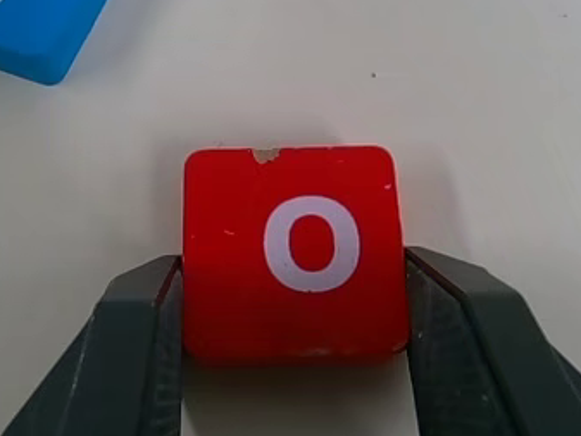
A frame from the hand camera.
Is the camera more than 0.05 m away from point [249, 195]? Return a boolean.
True
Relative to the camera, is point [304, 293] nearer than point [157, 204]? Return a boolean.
True
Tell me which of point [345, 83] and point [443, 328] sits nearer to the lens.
Point [443, 328]
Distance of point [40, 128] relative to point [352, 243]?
0.065 m
